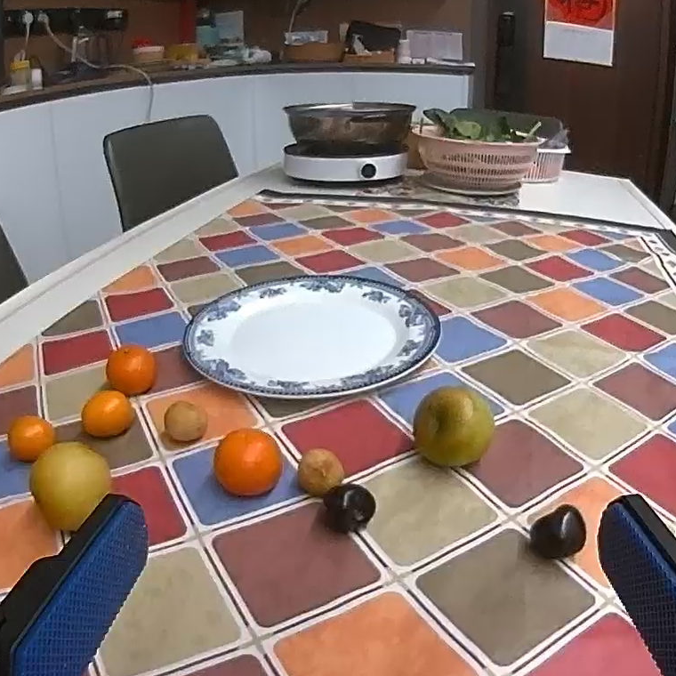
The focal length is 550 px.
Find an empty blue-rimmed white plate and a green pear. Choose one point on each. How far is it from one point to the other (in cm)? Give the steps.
Empty blue-rimmed white plate: pixel (224, 342), depth ~ 45.6 cm
Green pear: pixel (453, 426), depth ~ 30.9 cm
Gap in the image plane ~ 17.8 cm
Depth gap = 45.6 - 30.9 = 14.7 cm
Straight-line distance = sqrt(gap in the image plane**2 + depth gap**2) = sqrt(17.8**2 + 14.7**2) = 23.1 cm
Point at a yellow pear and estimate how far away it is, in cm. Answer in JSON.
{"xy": [70, 484], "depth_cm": 25.1}
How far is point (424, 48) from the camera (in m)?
2.116
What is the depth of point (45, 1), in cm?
132.2
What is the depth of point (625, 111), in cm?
222.4
